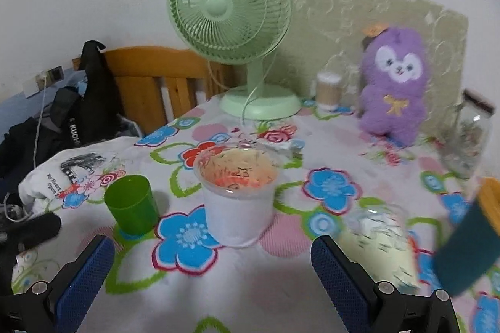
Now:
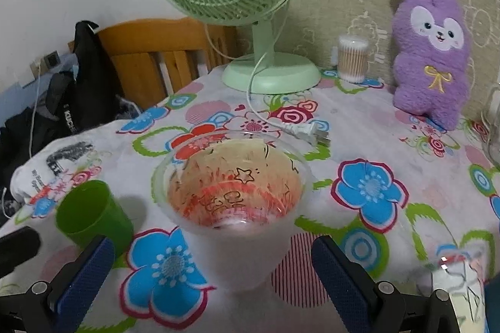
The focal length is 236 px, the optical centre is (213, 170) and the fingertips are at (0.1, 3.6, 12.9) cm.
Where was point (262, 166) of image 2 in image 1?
[255, 166]
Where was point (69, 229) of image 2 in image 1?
[116, 205]
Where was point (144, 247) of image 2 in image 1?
[169, 224]
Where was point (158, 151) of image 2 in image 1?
[173, 160]
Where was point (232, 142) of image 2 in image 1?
[236, 150]
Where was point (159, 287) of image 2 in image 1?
[182, 249]
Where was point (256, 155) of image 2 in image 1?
[251, 159]
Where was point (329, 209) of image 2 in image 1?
[300, 199]
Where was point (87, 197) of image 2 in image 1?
[133, 183]
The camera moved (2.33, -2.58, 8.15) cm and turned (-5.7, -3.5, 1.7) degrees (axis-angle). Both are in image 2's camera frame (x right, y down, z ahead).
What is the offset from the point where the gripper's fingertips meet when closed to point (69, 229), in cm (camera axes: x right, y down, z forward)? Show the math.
In image 1: (116, 205)
Lens distortion: too large to triangulate
Estimated depth ≈ 15.6 cm
Right of the camera ≈ -11.3 cm
Down from the camera ≈ 4.6 cm
From the fingertips = (right, down, depth) - fingertips = (-11.3, 4.6, 15.6) - (0.1, 3.6, 12.9) = (-11.4, 1.0, 2.7) cm
Between the fingers? no
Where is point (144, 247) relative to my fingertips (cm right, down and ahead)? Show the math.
In image 1: (169, 224)
Lens distortion: small
Corrected for the turn = (169, 224) rotated by (5.7, 3.5, -1.7) degrees = (186, 200)
Disparity in y = 200 - 247 = -47 px
Pixels from centre = 200 - 170 = 30 px
Depth = (focal length * move down - pixels from centre * move ahead) / disparity = (236 * (-2.58) - 30 * 8.15) / (-47) = (-608.88 - 244.5) / (-47) = -853.38 / (-47) = 18.2 cm
Right of the camera ≈ -5.7 cm
Down from the camera ≈ 6.4 cm
From the fingertips = (right, down, depth) - fingertips = (-5.7, 6.4, 18.2) - (0.1, 3.6, 12.9) = (-5.8, 2.8, 5.3) cm
Between the fingers? no
